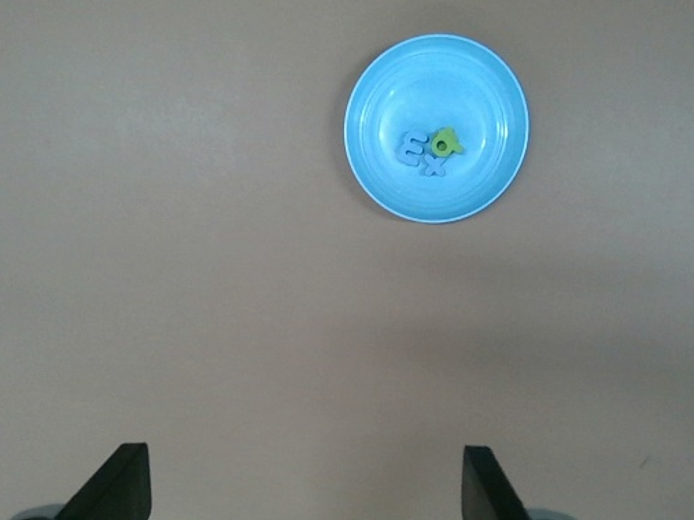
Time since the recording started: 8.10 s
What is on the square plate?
The plate is round, and it holds small letters.
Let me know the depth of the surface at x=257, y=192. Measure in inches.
Roughly 24.3 inches from the viewpoint.
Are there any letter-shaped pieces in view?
Yes, there are.
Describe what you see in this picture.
A round blue plate holding two blue letters and a green one sits on a plain greyish-beige surface, with two dark gripper fingers at the bottom edge.
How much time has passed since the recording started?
8.10 s have passed since the recording started.
